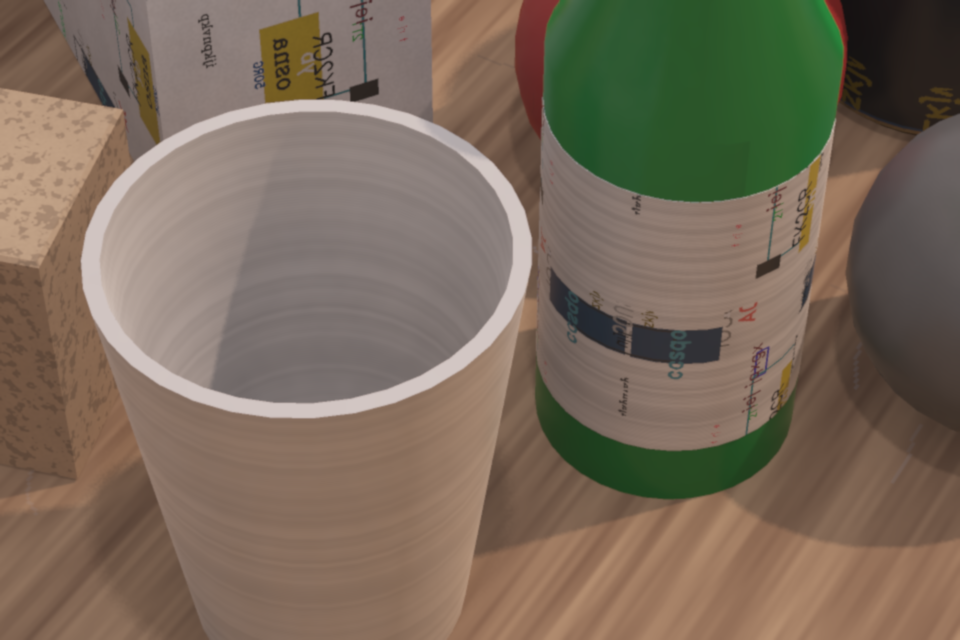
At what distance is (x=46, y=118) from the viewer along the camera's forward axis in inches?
18.37

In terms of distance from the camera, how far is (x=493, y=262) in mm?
417

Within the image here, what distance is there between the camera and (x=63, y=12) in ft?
1.86

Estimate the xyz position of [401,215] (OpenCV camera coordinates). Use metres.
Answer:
(-0.014, -0.019, 0.434)

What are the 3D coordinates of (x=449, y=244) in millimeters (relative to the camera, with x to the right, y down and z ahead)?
(-5, -13, 430)

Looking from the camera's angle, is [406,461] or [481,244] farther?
[481,244]

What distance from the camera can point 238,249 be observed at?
0.44m

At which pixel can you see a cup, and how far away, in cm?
(314, 311), 45.2 cm

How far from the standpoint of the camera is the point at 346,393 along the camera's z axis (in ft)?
1.53

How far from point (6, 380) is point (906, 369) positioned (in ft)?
0.56

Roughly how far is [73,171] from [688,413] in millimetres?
124

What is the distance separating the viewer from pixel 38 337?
454 mm

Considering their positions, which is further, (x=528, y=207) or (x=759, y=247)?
(x=528, y=207)

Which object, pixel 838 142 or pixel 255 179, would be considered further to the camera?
pixel 838 142

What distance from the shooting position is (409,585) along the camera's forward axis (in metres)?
0.43

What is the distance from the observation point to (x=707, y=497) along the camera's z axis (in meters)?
0.48

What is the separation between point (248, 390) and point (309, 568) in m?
0.06

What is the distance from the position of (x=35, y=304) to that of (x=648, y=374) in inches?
4.49
